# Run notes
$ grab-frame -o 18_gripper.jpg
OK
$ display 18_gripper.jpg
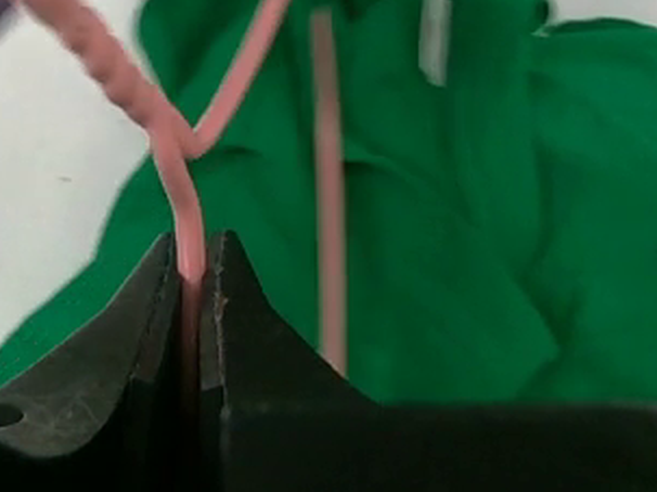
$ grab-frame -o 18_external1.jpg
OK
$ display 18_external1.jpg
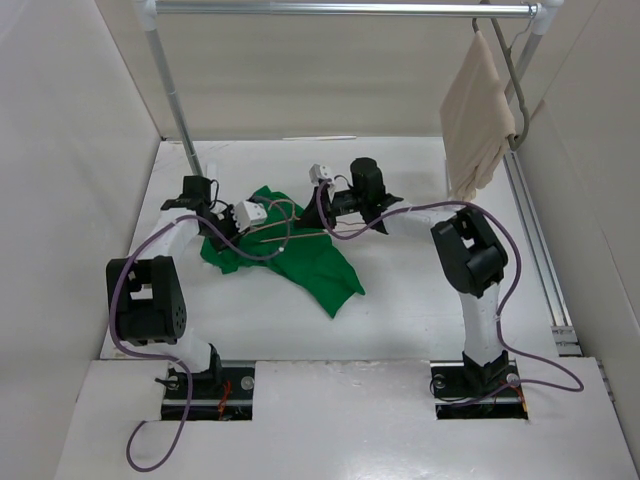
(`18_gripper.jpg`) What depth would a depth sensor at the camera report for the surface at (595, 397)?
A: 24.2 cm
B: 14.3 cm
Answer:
A
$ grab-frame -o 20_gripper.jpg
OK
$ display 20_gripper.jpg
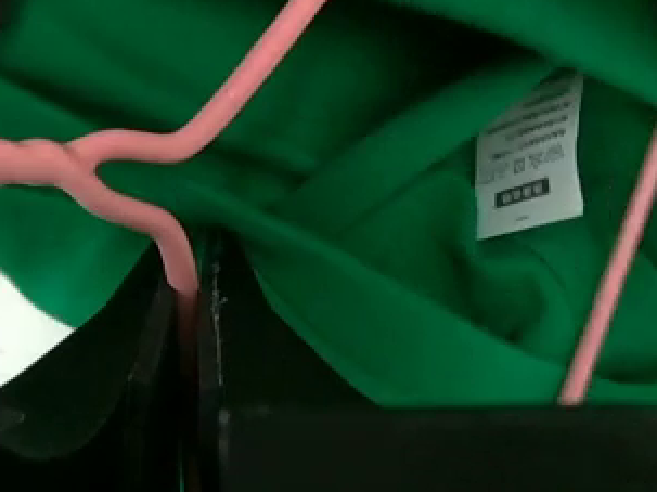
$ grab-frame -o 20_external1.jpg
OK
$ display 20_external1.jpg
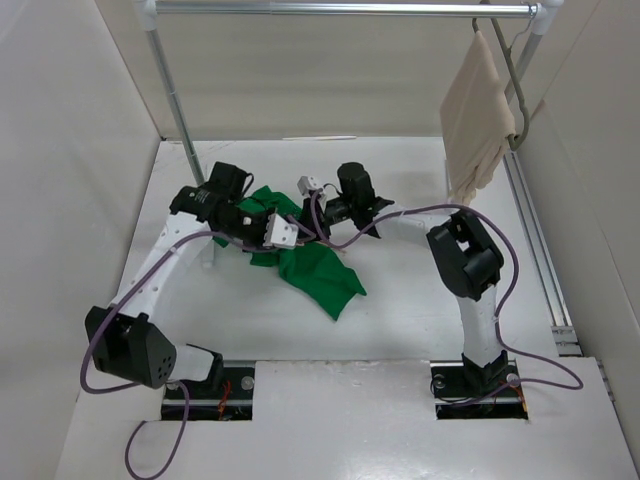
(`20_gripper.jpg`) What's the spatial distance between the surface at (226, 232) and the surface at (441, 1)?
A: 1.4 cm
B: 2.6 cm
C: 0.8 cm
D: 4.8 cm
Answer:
D
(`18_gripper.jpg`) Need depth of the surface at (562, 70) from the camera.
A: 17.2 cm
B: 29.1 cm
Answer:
B
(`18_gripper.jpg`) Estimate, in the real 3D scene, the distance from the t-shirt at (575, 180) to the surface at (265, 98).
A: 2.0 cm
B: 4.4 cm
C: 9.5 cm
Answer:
C
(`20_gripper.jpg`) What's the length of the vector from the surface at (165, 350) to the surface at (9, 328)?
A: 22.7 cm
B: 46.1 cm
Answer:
A
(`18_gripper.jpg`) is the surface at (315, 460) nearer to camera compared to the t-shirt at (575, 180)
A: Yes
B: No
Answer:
A
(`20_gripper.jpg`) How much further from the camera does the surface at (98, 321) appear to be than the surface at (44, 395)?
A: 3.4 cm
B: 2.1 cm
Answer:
B
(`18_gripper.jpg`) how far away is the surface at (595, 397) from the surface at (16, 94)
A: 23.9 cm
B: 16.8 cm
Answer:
A
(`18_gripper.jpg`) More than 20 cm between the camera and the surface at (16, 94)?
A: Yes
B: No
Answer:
A
